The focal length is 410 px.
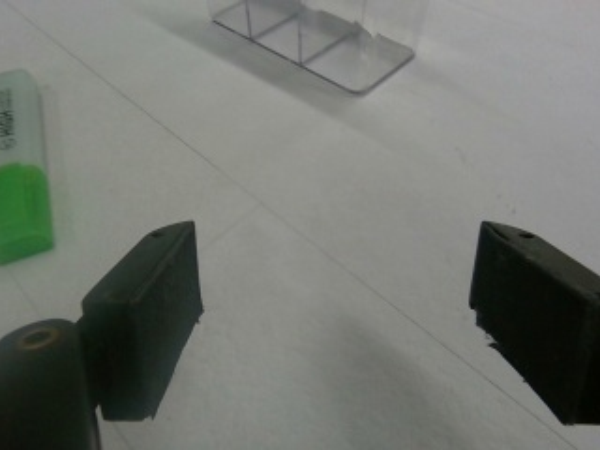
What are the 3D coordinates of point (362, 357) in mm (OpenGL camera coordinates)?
(22, -45, -140)

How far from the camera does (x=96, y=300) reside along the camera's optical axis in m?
0.07

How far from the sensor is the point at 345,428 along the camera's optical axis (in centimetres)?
12.7

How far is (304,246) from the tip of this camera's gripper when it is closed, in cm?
5.4

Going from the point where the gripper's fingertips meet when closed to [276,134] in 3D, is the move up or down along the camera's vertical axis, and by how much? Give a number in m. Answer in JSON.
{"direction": "up", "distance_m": 0.052}

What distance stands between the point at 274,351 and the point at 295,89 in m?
0.14

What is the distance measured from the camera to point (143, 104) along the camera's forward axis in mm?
219

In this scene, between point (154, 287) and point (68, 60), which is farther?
point (68, 60)

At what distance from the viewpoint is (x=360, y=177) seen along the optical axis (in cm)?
18.7

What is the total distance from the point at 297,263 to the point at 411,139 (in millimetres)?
89

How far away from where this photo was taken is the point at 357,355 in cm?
14.0

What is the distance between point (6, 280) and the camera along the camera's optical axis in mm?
158

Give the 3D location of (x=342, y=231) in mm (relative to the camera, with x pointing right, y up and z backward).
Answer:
(18, -3, -170)

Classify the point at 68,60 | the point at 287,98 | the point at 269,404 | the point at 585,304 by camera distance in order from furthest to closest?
the point at 68,60 > the point at 287,98 > the point at 269,404 > the point at 585,304

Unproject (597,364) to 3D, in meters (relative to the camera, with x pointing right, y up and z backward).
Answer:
(0.050, -0.023, -0.068)

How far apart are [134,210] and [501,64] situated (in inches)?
8.54

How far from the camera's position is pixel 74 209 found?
17.8cm

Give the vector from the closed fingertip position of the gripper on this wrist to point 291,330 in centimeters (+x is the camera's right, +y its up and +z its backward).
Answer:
(-1.2, -3.1, -3.3)

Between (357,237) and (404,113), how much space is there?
8.2 cm

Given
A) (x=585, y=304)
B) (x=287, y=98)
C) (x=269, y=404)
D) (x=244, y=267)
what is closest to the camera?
(x=585, y=304)

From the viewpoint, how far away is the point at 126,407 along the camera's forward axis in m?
0.07

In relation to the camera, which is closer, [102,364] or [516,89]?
[102,364]

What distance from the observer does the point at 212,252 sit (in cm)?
16.5

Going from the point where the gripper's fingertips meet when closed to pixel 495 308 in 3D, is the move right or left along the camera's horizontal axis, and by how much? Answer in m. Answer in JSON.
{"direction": "right", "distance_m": 0.035}

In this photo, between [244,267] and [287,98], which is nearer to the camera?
[244,267]

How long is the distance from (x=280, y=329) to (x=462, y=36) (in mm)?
218

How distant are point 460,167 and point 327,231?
0.07 m
